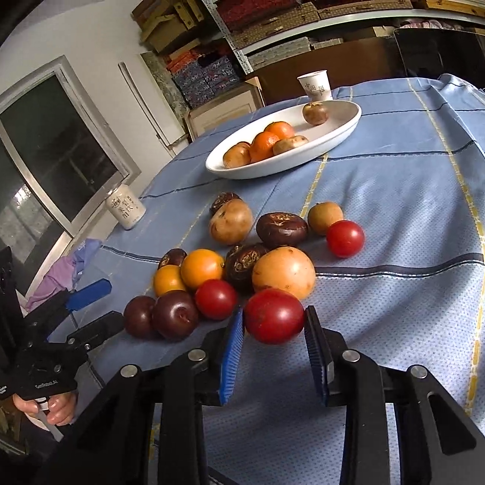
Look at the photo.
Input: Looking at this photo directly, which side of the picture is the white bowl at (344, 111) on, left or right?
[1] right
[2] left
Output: [1]
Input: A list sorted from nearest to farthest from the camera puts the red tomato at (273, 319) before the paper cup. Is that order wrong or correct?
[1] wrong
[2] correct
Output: [2]
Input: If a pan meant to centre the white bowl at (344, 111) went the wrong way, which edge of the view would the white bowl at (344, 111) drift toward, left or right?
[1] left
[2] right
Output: [2]
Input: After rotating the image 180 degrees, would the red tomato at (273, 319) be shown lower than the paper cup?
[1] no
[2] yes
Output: [1]
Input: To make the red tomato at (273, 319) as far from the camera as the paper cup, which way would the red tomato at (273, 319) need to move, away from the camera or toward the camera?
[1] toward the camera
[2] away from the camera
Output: [2]
